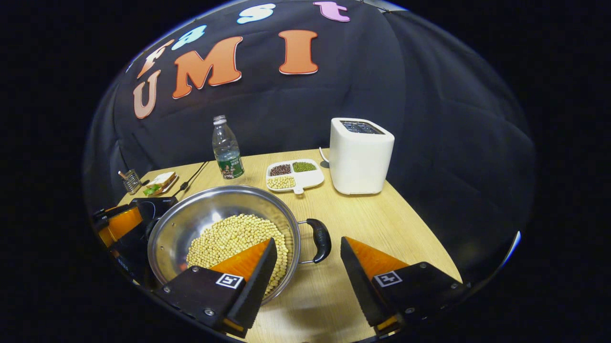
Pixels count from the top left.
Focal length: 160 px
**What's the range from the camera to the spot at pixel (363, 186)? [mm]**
Approx. 315 millimetres

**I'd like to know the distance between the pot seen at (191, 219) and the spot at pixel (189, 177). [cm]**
Approx. 30.5 centimetres

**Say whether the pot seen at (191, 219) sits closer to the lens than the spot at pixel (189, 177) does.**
Yep

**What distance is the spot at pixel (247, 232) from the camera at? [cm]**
Approx. 23.0 centimetres

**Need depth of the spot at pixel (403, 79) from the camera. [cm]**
Approx. 48.0 centimetres

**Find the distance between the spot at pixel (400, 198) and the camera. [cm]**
Approx. 30.8 centimetres

